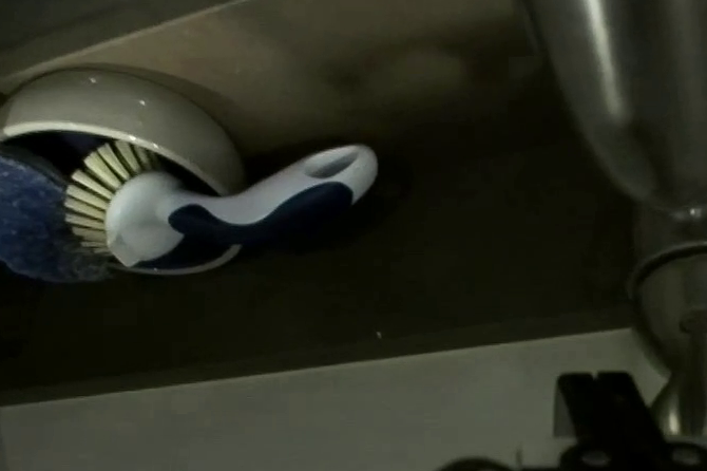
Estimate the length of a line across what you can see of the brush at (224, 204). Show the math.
Physical span ≈ 14.2 cm
Opposite edges: (64, 203), (349, 206)
Apparent span = √((349 - 64)² + (206 - 203)²) = 285 px
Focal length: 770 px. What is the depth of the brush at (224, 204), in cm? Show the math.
Distance from the camera = focal length · physical span / apparent span = 770 · 14.2 / 285 = 38.4 cm
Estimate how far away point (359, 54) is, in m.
0.363
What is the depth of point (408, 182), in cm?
44.1
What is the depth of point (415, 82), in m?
0.377
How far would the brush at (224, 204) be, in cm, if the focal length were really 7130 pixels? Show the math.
Distance from the camera = focal length · physical span / apparent span = 7130 · 14.2 / 285 = 355.2 cm
